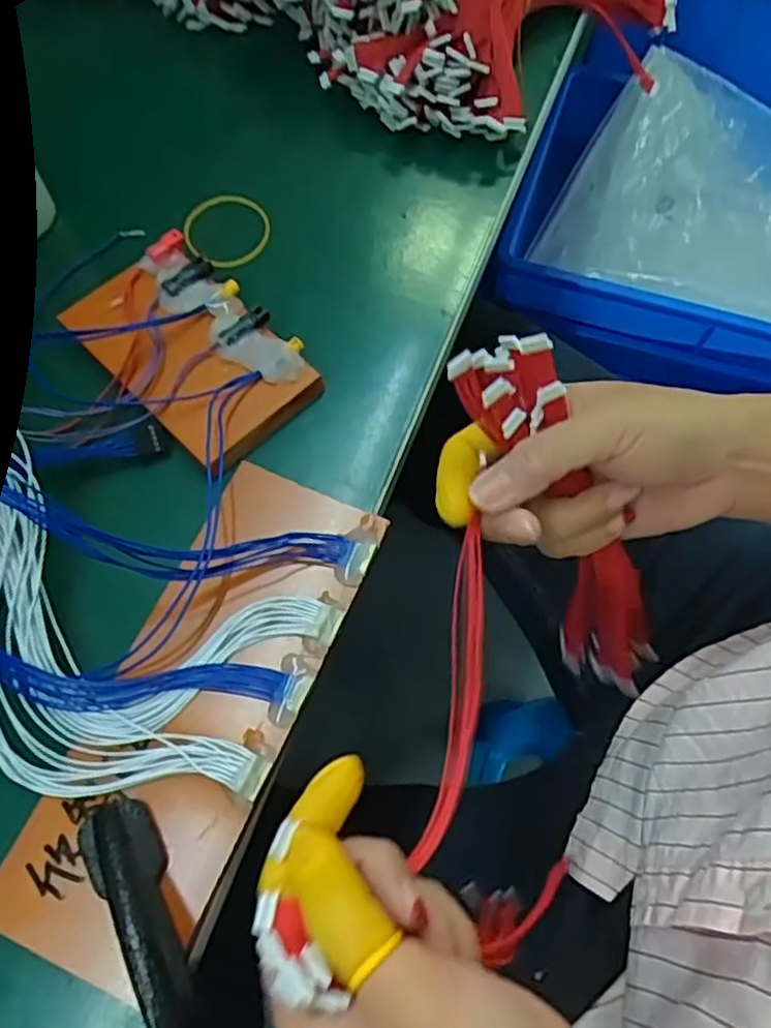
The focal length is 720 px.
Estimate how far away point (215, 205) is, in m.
0.389
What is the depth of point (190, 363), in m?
0.337
